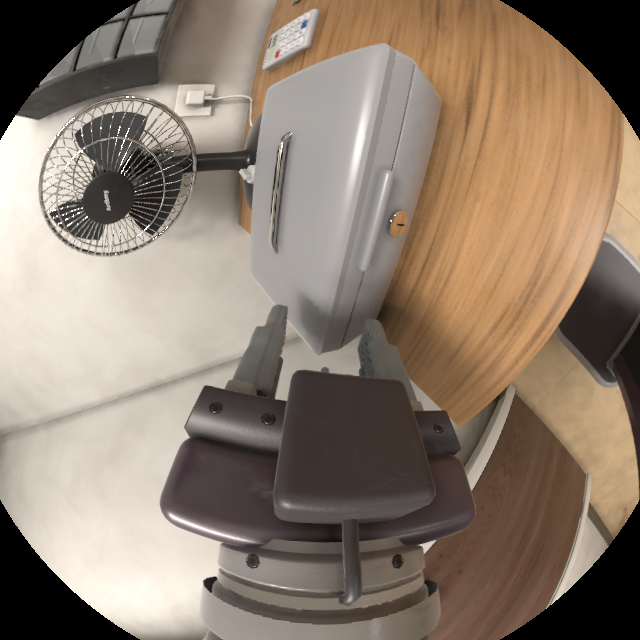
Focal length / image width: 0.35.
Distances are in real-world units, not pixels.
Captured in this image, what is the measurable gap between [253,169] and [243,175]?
1.7 centimetres

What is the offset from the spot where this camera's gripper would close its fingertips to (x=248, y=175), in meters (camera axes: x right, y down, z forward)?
(-0.109, -0.220, 0.109)

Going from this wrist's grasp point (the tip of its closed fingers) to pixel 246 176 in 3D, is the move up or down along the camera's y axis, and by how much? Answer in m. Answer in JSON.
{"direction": "up", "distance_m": 0.218}

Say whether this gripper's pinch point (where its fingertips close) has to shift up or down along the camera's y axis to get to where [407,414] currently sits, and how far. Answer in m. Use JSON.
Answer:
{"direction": "down", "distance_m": 0.016}

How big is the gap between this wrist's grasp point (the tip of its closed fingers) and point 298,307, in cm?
4.3

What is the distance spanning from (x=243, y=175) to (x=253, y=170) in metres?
0.017

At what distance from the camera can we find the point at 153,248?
415 mm

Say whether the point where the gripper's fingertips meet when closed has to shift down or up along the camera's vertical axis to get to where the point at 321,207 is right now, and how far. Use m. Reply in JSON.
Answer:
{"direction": "up", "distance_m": 0.079}

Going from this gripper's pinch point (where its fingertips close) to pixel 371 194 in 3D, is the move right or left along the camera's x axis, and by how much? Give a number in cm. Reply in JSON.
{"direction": "right", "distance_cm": 2.7}

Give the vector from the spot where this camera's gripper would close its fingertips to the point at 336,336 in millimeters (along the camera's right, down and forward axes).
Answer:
(11, 8, 31)

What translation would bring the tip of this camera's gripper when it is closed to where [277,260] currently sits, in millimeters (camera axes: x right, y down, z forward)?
(-43, -62, 42)

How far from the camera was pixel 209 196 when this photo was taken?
0.431m

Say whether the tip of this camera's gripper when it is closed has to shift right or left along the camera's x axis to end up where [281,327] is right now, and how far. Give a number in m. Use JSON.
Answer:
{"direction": "left", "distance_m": 0.026}

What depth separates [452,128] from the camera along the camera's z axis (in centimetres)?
10.0

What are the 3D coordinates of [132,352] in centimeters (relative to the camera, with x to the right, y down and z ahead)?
(-59.1, 10.2, 51.6)

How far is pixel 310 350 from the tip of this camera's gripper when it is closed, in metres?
0.785

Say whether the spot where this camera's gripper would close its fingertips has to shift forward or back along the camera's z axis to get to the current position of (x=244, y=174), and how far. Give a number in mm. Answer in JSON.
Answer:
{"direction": "forward", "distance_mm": 108}

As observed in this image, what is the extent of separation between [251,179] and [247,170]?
0.073 ft

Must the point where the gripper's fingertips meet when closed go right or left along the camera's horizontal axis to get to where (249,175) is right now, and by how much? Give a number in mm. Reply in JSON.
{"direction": "left", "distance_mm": 108}

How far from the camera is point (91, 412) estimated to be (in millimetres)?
454
